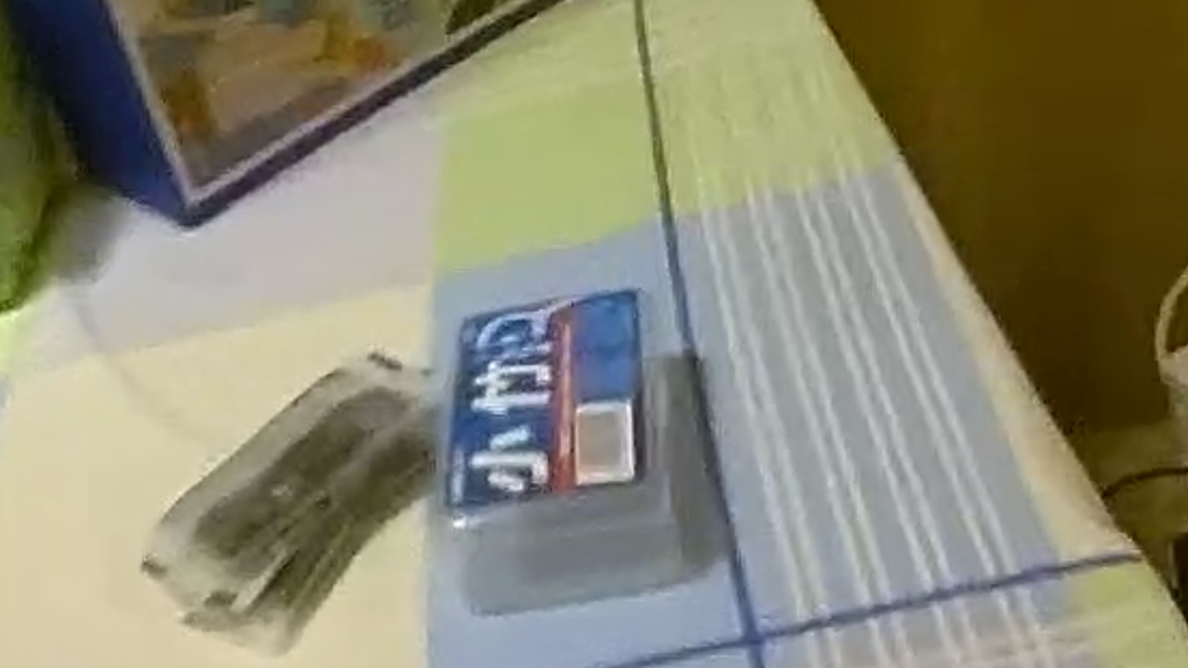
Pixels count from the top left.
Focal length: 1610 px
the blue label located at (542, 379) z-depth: 40 centimetres
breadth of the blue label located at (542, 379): 5 centimetres
